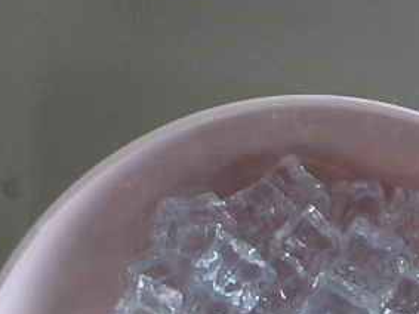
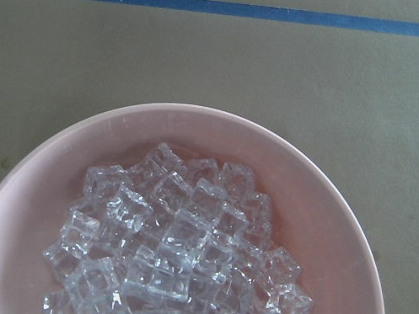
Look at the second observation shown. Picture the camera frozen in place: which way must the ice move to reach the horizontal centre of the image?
Right

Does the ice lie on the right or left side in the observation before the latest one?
Right

